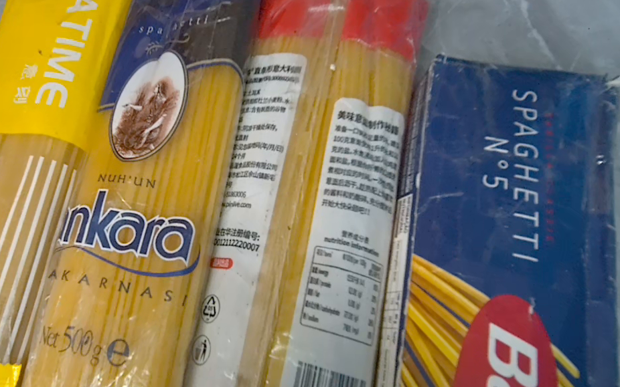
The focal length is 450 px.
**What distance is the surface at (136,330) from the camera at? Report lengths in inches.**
6.3

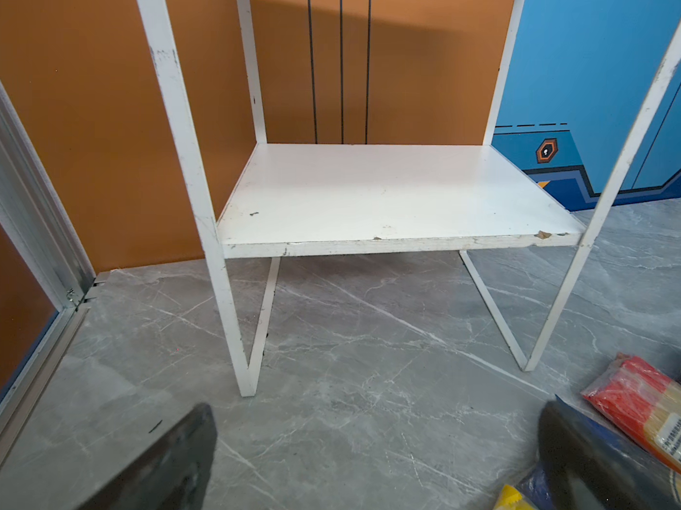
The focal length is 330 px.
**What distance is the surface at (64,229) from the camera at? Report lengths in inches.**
18.1

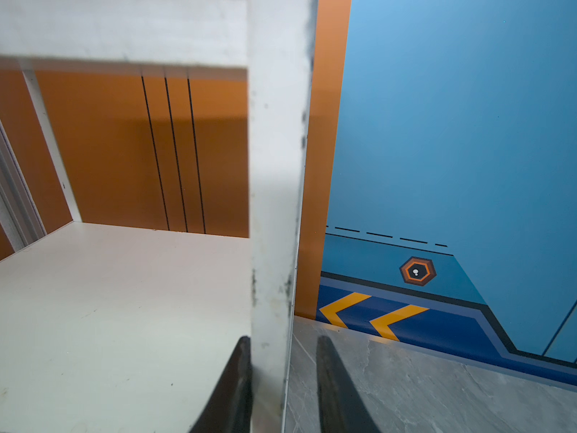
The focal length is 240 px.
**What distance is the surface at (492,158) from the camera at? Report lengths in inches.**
10.6

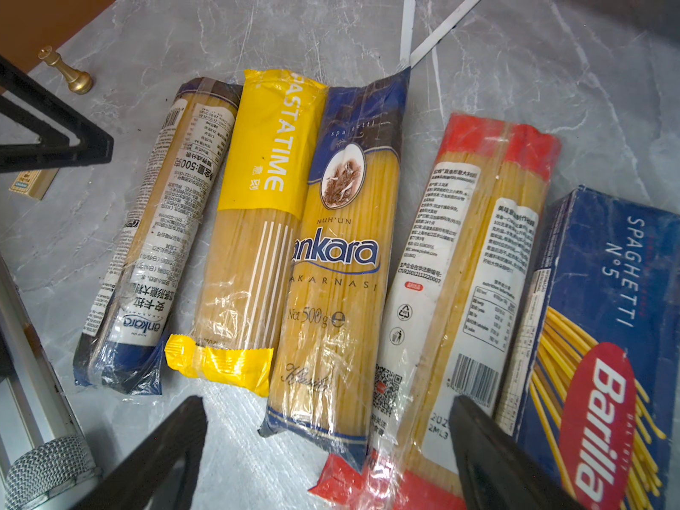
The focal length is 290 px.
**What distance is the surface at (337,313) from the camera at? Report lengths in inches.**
7.4

